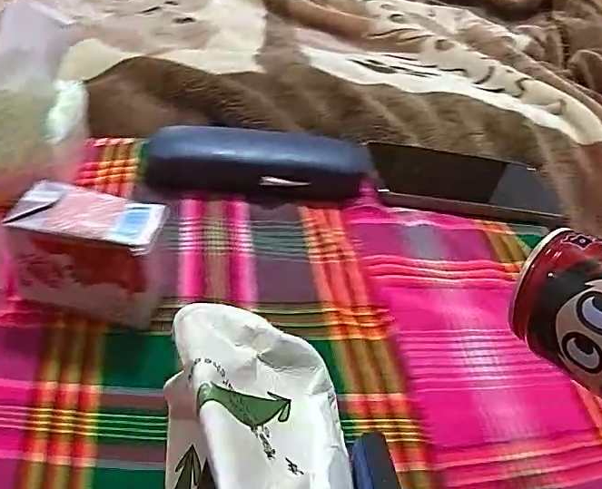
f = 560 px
Operator: i need the depth for the crumpled wrapper at (273, 450)
Answer in a sentence.
Robot: The distance between the lens and the crumpled wrapper at (273, 450) is 9.4 cm.
Operator: How far away from the viewer does the spot at (137, 296) sit? Answer in a sentence.
Robot: Judging by eye, the spot at (137, 296) is 24.2 cm from the camera.
Operator: The spot at (459, 239) — depth? Answer in a sentence.
Robot: The camera's distance to the spot at (459, 239) comes out to 36.0 cm.
Operator: Please tell me the depth of the spot at (76, 262) as seen from the camera. Answer in a sentence.
Robot: The camera is separated from the spot at (76, 262) by 23.5 cm.
Operator: How far off is the spot at (172, 298) from whoever took this picture? Answer in a sentence.
Robot: In this image, the depth of the spot at (172, 298) is roughly 27.6 cm.
Operator: please estimate depth for the spot at (232, 15)
Answer in a sentence.
Robot: In this image, the depth of the spot at (232, 15) is roughly 92.0 cm.
